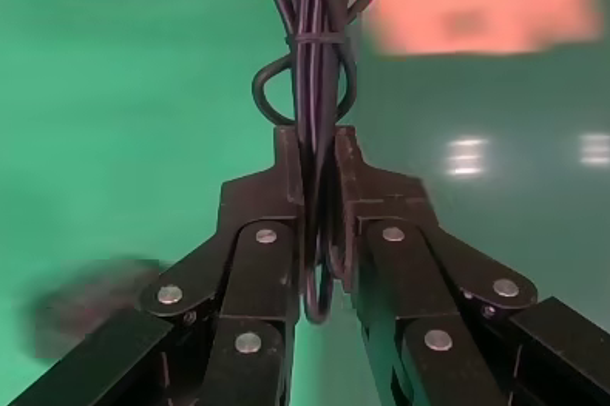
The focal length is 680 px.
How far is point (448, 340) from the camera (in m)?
0.089
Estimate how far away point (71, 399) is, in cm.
8.2
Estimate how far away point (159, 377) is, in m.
0.093
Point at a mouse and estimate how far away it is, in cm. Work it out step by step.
Pixel: (87, 298)
Edges: (22, 336), (133, 258)
Apparent span = sqrt((133 - 22)**2 + (336 - 258)**2) = 136 px
True span ~ 7.0 cm
Depth = focal length * true span / apparent span = 680 * 7.0 / 136 = 35.0 cm
